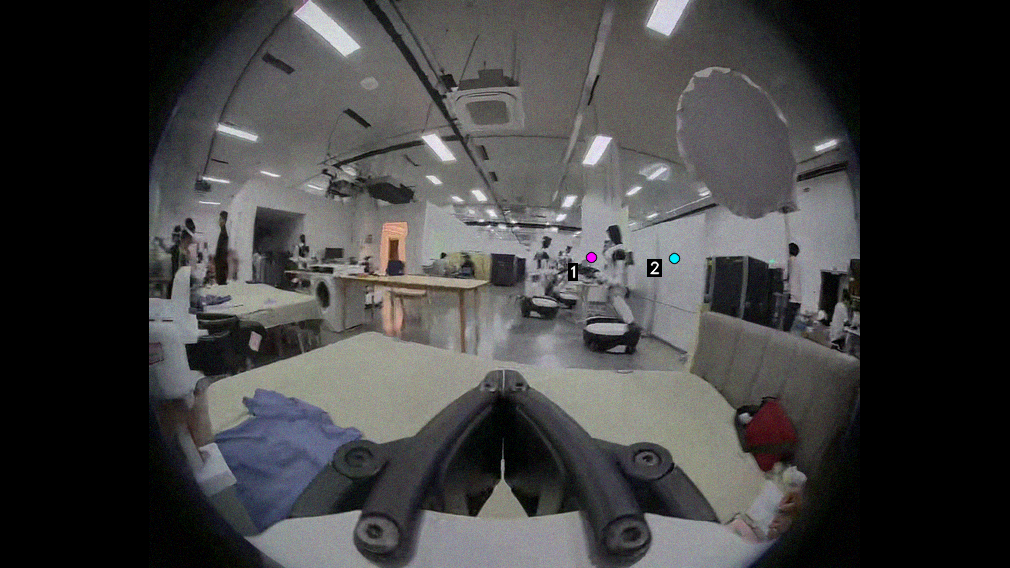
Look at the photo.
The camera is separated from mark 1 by 5.41 meters.
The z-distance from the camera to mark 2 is 2.26 meters.
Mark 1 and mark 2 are 3.17 meters apart.
